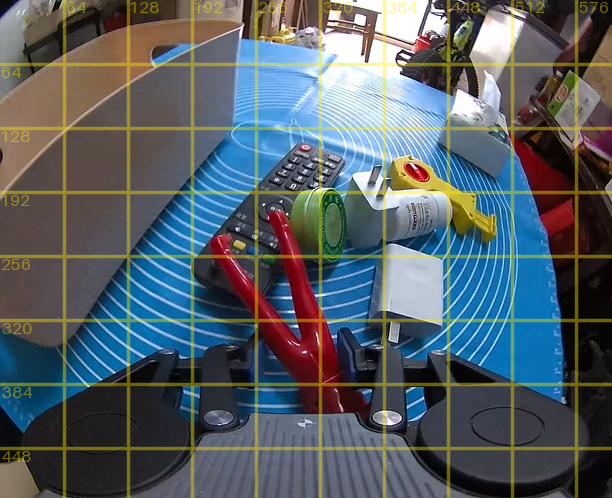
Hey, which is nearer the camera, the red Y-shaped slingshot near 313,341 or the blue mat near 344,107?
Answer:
the red Y-shaped slingshot
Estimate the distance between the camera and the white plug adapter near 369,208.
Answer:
17.7 centimeters
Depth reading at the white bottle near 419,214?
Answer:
19.2 centimeters
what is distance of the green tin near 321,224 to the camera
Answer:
16.3 centimeters
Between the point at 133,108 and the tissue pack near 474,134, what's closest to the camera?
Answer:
the point at 133,108
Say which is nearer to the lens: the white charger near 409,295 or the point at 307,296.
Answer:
the point at 307,296
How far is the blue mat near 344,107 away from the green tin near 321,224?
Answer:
24.2 centimeters
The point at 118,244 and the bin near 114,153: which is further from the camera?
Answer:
the point at 118,244
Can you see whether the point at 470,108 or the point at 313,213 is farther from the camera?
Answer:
the point at 470,108
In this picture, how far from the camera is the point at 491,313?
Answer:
19.7 centimeters
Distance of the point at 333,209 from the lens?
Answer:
17.5 centimeters
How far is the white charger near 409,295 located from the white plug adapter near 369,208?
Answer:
5.9 centimeters
